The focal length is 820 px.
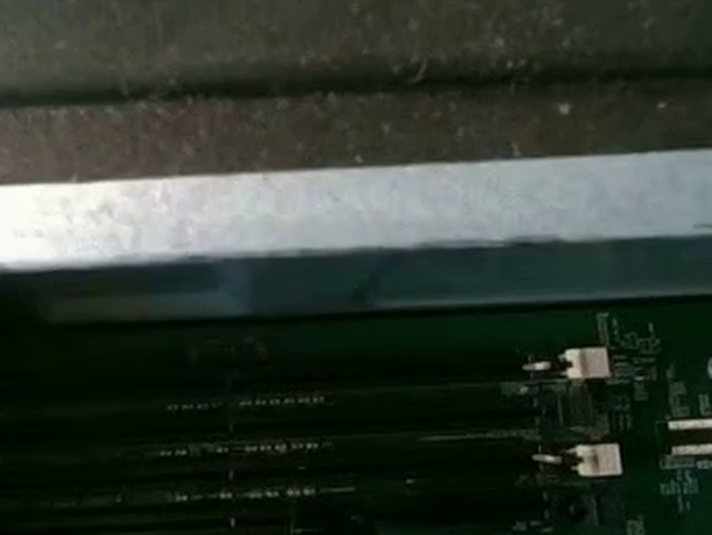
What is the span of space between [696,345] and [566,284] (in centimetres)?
5.0

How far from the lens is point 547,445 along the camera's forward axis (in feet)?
0.633

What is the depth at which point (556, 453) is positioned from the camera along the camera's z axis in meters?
0.192

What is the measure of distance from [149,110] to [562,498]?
16.8 centimetres

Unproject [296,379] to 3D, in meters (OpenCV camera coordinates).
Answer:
(-0.014, 0.026, 0.194)

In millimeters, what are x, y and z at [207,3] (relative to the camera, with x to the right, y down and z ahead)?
(-9, -16, 48)

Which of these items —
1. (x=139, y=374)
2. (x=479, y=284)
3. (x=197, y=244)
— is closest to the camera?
(x=197, y=244)

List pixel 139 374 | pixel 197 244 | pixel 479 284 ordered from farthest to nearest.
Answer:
pixel 139 374 > pixel 479 284 > pixel 197 244

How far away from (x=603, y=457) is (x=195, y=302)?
93 millimetres

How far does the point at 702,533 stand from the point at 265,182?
0.607 ft

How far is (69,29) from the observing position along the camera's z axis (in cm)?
4.7

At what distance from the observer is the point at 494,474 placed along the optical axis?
0.193 metres

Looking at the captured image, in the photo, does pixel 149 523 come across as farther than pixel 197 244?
Yes

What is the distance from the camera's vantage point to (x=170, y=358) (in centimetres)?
19.2

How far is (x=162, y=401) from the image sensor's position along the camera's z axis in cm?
18.9

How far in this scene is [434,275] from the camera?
154 millimetres

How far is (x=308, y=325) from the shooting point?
0.190 m

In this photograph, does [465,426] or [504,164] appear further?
[465,426]

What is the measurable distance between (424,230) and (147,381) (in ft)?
0.501

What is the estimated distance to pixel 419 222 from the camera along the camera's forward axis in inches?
1.96

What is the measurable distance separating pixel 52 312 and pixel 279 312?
5.1cm

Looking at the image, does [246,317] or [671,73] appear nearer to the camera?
[671,73]

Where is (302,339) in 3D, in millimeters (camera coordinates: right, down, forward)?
(-13, 17, 196)
